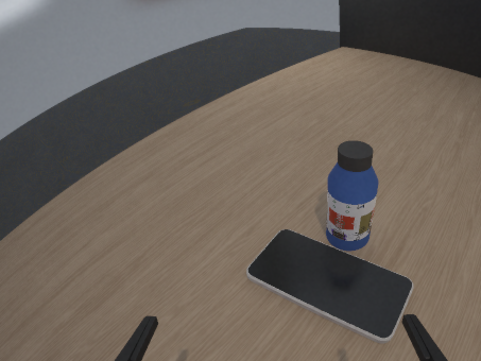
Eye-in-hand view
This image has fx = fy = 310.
Query: Which way and how far, horizontally and vertically, to line the fingers up with the bottle? (in cm) Reply in plain English.
Result: Translate 6.1 cm to the right and 0.4 cm up.
Query: Check: the point at 76,250 lies to the left of the end effector?
Result: Yes.
Query: For alignment with the phone, what lateral step should the arm take? (in cm) Reply in plain English.
Result: About 4.8 cm to the right.
Query: Compute the distance along the gripper's forward axis from the finger tips to the phone. (in cm) Reply in plain English.
Result: Roughly 13.5 cm.
